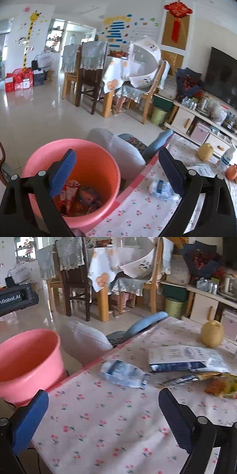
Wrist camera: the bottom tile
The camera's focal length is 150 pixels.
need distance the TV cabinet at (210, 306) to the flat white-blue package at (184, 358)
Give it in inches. It comes to 47.3 inches.
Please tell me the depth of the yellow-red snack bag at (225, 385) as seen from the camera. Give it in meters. Approximately 0.204 meters.
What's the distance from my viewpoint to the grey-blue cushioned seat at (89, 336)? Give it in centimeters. It's roughly 41.8 centimeters from the lens.
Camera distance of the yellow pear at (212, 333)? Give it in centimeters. Looks like 33.3 centimeters.
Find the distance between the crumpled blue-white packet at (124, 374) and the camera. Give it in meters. Approximately 0.270 meters.
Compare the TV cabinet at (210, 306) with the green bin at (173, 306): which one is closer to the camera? The TV cabinet is closer.
